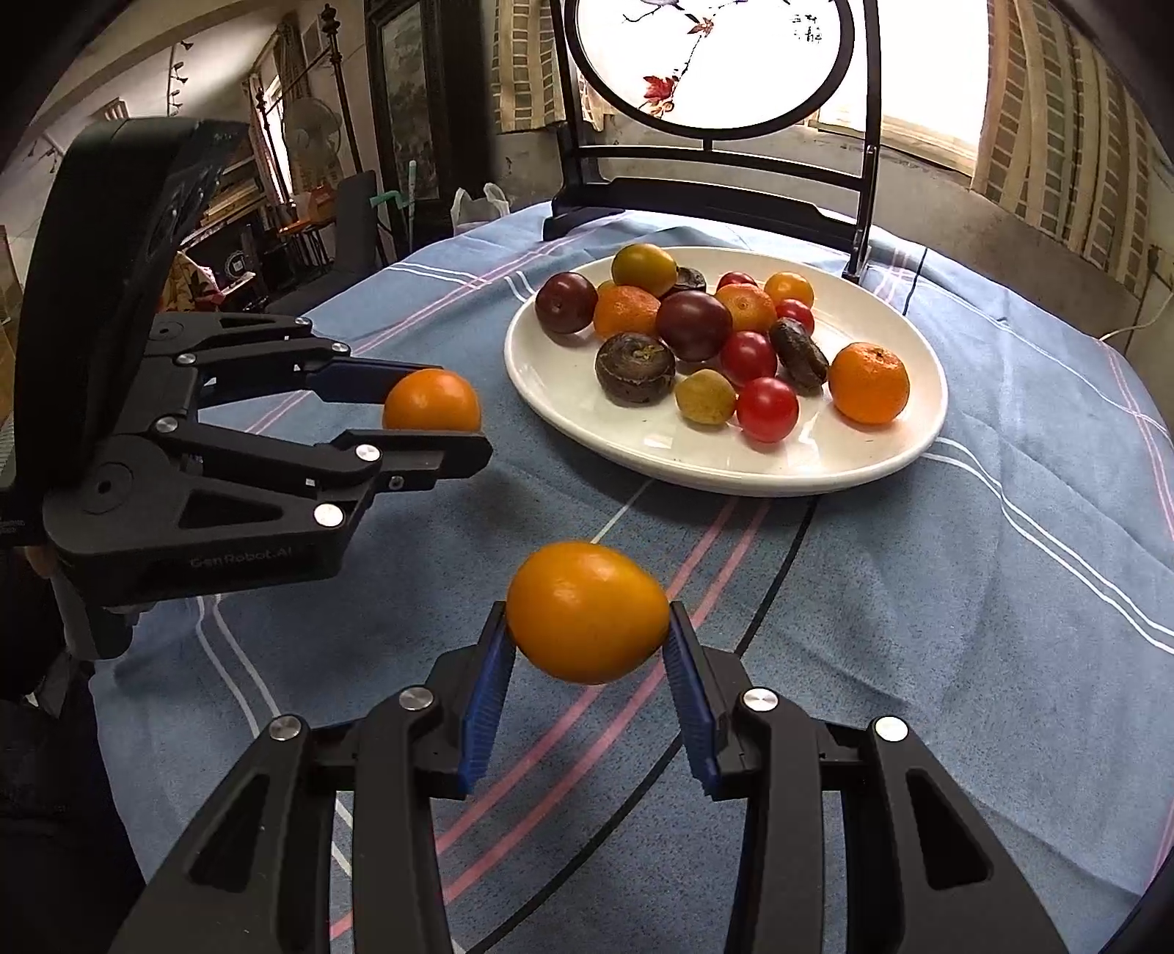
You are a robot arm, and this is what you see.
Would it be a mistake to say the large orange located at (x=585, y=614) is farther from the camera than the dark purple fruit located at (x=564, y=306)? Format: JSON
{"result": "yes"}

Could the gripper sweep through the whole right half of the photo and hit the small red tomato located at (x=768, y=405)? Format: JSON
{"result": "yes"}

Starting at the middle of the photo, does the path to the small red tomato located at (x=768, y=405) head away from or towards the right border? Format: JSON
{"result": "towards"}

Scanning the photo from top to bottom, which of the large orange located at (x=585, y=614) or the small red tomato located at (x=768, y=405) would you reach last? Format: JSON
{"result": "the large orange"}

